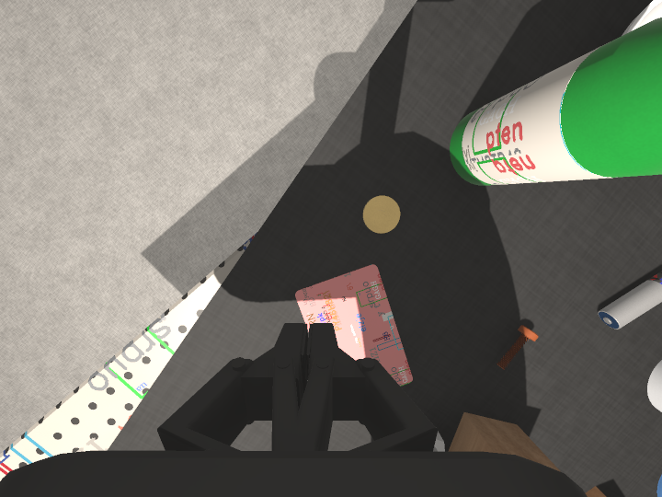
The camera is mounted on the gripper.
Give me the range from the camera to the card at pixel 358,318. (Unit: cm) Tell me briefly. The card at pixel 358,318 sits 19.8 cm from the camera.
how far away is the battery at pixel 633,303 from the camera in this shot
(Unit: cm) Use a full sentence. The depth at the battery at pixel 633,303 is 20.0 cm.
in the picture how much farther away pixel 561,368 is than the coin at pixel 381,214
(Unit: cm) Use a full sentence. The camera's distance to pixel 561,368 is greater than its distance to the coin at pixel 381,214 by 3.0 cm.
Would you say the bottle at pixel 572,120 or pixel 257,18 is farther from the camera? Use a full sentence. Measured from the camera, the farther of the bottle at pixel 572,120 and pixel 257,18 is pixel 257,18.
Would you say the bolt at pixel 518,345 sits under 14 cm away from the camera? Nope
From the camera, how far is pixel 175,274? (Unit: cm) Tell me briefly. Along the camera's viewing axis, pixel 175,274 is 93.6 cm out.
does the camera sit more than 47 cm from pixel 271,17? Yep
